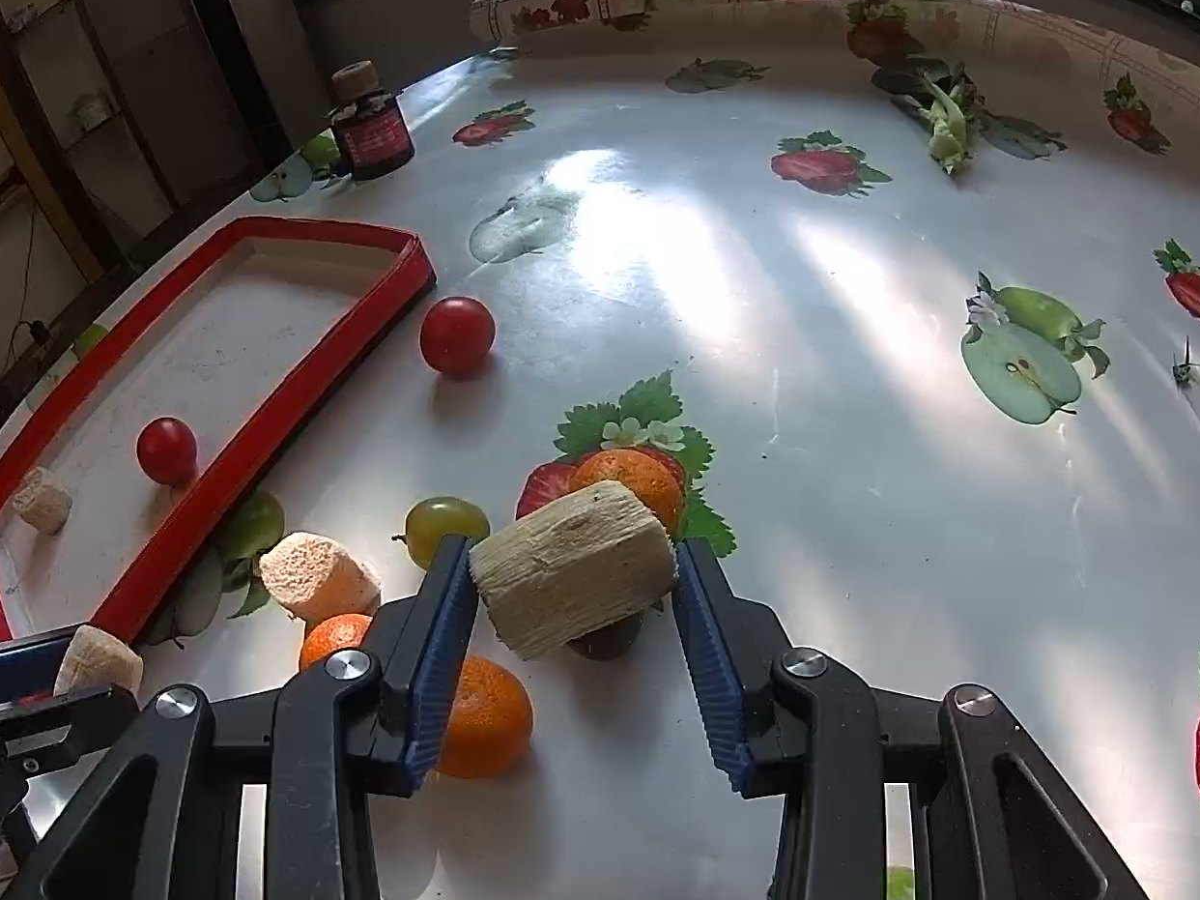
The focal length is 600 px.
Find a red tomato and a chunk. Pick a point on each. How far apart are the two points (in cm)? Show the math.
Red tomato: at (456, 328), depth: about 24.4 cm
Chunk: at (590, 559), depth: about 10.7 cm
Difference in the image plane: about 7.8 cm
Depth difference = 24.4 - 10.7 = 13.7 cm
Distance = sqrt(difference in the image plane^2 + depth difference^2) = sqrt(7.8^2 + 13.7^2) = 15.8 cm
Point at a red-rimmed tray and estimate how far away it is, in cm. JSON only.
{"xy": [145, 371], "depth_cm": 32.0}
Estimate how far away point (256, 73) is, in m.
1.52
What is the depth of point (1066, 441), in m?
0.17
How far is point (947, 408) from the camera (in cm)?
19.6
